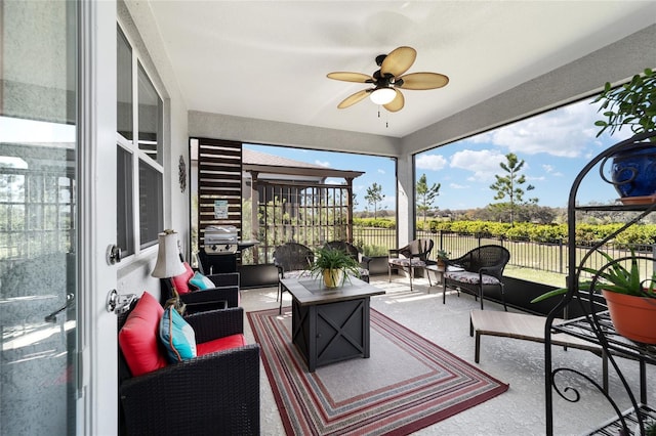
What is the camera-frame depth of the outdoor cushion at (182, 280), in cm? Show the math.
Edge pixels: (186, 262), (179, 294)
Real span across the view ≈ 30.6 cm
Apparent span = sqrt((186 - 179)^2 + (294 - 262)^2) = 33 px
Focal length ≈ 260 px
Distance from the camera = focal length * real span / apparent span = 260 * 30.6 / 33 = 241.1 cm
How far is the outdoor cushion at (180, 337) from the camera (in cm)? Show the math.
Edge pixels: (170, 305), (182, 361)
Real span across the view ≈ 28.5 cm
Apparent span = sqrt((182 - 170)^2 + (361 - 305)^2) = 57 px
Distance from the camera = focal length * real span / apparent span = 260 * 28.5 / 57 = 130.0 cm
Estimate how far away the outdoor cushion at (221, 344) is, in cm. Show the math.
Edge pixels: (196, 350), (245, 339)
Real span across the view ≈ 34.0 cm
Apparent span = sqrt((245 - 196)^2 + (350 - 339)^2) = 50 px
Distance from the camera = focal length * real span / apparent span = 260 * 34.0 / 50 = 176.8 cm
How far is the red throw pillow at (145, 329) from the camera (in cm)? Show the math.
Edge pixels: (145, 291), (149, 372)
Real span across the view ≈ 37.0 cm
Apparent span = sqrt((149 - 145)^2 + (372 - 291)^2) = 81 px
Distance from the camera = focal length * real span / apparent span = 260 * 37.0 / 81 = 118.8 cm
